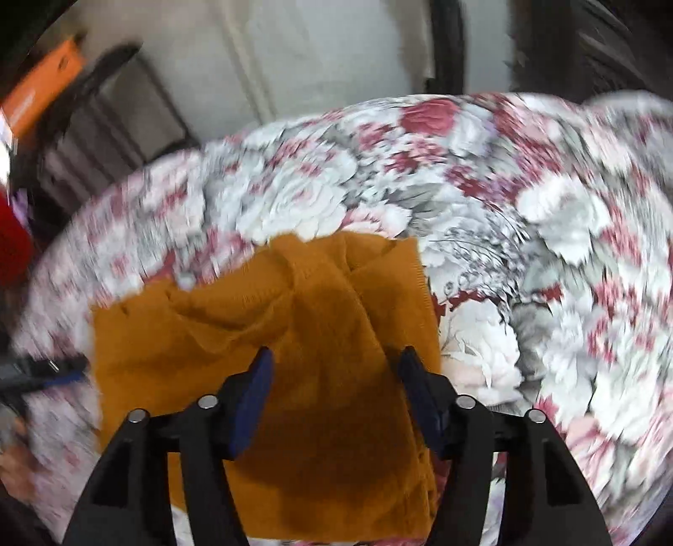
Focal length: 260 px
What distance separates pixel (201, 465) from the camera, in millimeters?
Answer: About 46 mm.
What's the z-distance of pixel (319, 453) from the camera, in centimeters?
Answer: About 11.9 cm.
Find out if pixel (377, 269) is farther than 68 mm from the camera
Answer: Yes.
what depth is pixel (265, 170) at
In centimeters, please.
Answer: About 23.8 cm.
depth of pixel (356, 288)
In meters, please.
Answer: About 0.151 m.
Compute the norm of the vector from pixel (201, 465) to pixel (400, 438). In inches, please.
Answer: About 3.9 in.
